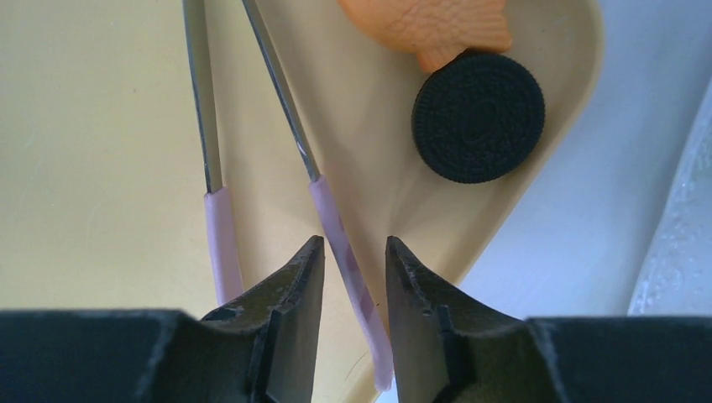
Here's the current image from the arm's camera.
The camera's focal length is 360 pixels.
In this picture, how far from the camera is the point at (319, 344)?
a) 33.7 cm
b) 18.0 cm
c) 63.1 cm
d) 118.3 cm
b
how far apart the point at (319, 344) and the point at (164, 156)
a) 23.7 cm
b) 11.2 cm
b
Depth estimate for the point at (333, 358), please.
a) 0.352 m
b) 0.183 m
b
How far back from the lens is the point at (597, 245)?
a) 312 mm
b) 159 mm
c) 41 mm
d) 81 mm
b
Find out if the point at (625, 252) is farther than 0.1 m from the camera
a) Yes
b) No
a
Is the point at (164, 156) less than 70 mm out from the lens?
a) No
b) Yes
a
